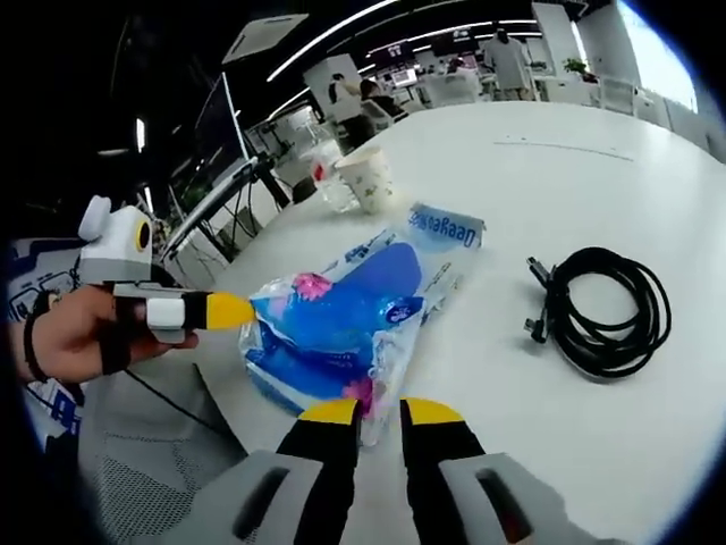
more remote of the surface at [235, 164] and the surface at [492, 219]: surface at [235, 164]
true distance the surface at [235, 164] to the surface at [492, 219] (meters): 0.54
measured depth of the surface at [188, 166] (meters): 2.87
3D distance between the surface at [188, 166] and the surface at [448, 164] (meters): 4.61
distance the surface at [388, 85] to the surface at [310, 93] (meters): 2.19
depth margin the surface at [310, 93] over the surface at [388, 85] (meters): 1.12
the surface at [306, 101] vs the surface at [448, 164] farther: surface at [306, 101]
